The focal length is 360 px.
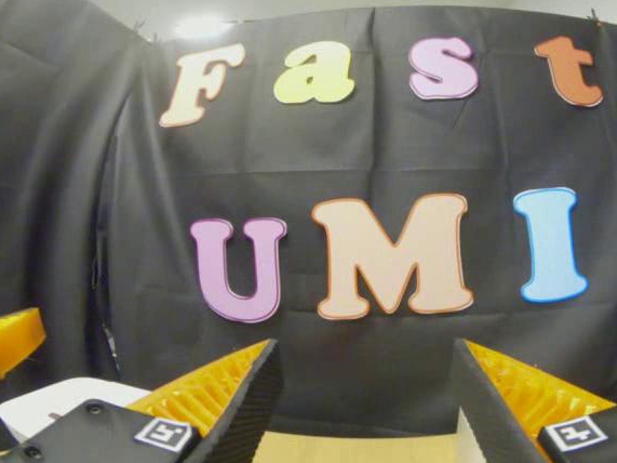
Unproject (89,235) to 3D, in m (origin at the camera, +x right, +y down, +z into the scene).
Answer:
(-0.634, 0.027, 0.848)

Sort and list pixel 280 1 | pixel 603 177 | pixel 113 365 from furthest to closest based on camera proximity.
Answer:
pixel 280 1 > pixel 113 365 > pixel 603 177

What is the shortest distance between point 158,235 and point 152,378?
44.2 centimetres

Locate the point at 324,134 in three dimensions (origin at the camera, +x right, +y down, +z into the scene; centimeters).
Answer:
(3.7, -28.9, 88.5)

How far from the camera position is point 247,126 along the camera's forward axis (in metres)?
0.942

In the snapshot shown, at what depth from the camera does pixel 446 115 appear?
2.780ft

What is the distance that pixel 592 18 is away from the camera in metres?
0.804

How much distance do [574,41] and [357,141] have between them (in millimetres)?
972

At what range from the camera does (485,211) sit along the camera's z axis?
769 mm

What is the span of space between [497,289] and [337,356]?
0.428 metres

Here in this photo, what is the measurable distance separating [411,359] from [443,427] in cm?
25.0

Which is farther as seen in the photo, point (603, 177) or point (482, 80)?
point (482, 80)

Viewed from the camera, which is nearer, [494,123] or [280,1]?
[494,123]

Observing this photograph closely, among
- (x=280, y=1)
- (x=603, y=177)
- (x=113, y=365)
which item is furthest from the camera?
(x=280, y=1)

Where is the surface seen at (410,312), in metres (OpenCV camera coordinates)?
(0.231, 0.219, 0.770)

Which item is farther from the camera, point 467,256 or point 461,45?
point 461,45

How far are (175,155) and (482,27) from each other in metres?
1.112

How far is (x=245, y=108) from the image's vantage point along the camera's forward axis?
0.955 m

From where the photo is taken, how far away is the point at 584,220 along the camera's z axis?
0.677m

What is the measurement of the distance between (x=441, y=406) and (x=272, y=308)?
19.89 inches

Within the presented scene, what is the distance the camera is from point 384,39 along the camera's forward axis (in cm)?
94.0

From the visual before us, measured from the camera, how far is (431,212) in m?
0.798

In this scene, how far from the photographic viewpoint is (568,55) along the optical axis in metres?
0.791
